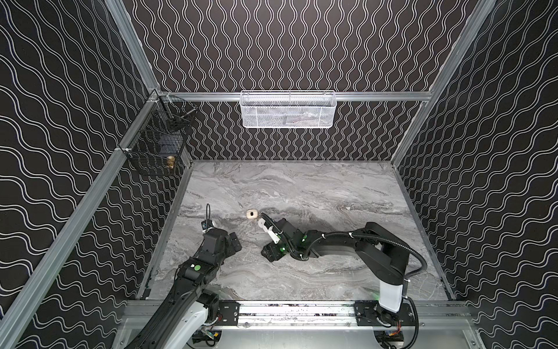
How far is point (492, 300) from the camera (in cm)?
67.6
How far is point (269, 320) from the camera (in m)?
0.752
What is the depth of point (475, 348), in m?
0.709
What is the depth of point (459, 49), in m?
0.787
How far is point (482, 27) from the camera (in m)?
0.731
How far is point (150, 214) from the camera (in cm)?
92.5
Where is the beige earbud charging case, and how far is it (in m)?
(251, 214), 0.992 m
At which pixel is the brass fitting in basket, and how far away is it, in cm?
(171, 159), 83.3 cm
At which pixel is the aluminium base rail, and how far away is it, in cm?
(253, 314), 77.2 cm
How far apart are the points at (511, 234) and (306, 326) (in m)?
0.683
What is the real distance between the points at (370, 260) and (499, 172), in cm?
51.5
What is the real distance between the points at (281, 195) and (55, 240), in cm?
78.9
